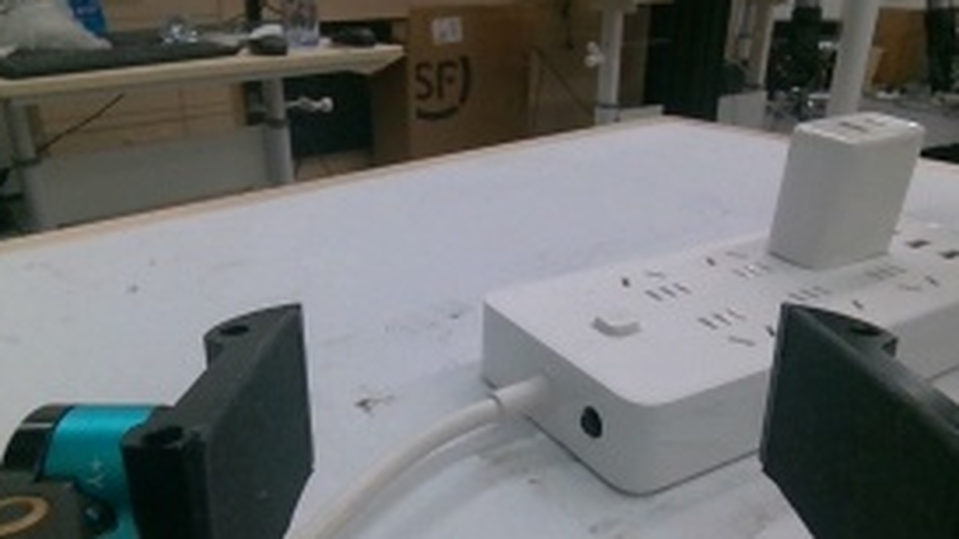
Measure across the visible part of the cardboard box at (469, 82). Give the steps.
Real size ≈ 59.6 cm
Endpoints: (372, 87), (526, 80)
Apparent size = √((526 − 372)² + (87 − 80)²) = 154 px
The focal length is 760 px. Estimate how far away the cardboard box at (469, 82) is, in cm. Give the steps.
Distance from the camera = focal length × real size ÷ apparent size = 760 × 59.6 ÷ 154 = 294.1 cm
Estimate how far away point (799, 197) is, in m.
0.279
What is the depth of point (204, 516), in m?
0.072
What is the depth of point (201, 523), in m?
0.072
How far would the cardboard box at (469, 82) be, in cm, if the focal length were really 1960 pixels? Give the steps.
Distance from the camera = focal length × real size ÷ apparent size = 1960 × 59.6 ÷ 154 = 758.5 cm
